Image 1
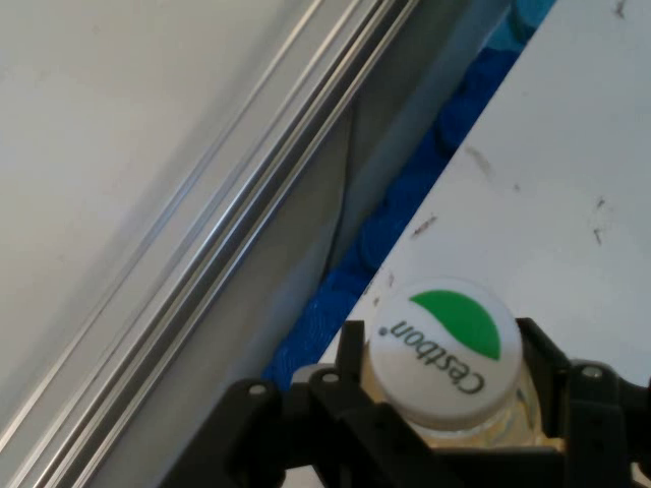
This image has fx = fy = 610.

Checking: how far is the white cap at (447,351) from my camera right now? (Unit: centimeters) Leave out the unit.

14.9

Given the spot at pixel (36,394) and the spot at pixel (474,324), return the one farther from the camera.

spot at pixel (36,394)

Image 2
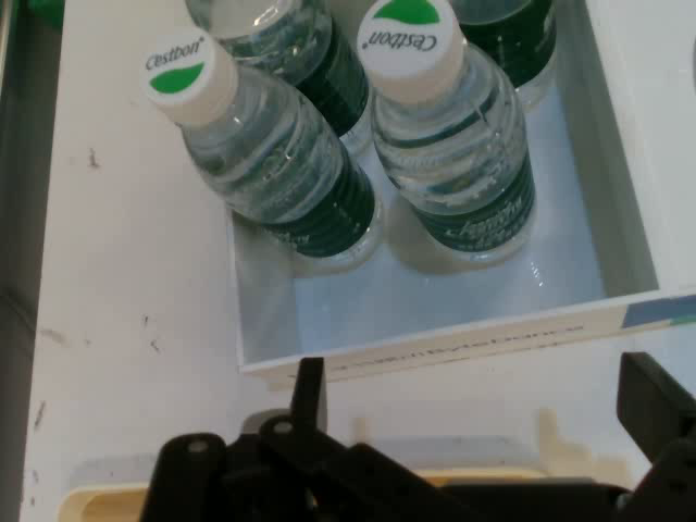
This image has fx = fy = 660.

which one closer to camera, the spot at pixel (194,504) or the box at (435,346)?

spot at pixel (194,504)

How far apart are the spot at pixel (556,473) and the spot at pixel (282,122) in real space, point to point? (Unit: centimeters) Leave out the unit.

22.3

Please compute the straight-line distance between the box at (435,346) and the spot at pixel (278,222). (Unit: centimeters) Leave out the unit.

9.8

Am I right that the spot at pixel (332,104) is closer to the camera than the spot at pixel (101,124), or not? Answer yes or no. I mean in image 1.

no

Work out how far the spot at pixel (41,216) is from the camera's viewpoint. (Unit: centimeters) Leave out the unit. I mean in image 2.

72.5

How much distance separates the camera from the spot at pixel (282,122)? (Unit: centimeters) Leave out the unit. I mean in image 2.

26.5

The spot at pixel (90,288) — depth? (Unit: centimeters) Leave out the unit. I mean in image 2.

46.4

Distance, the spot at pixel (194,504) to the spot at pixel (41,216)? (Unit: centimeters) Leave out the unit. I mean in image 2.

70.1

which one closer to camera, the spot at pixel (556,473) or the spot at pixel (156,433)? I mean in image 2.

spot at pixel (556,473)

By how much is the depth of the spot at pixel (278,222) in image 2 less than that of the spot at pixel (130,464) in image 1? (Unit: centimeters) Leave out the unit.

29.1

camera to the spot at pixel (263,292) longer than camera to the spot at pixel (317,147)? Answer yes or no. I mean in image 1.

yes

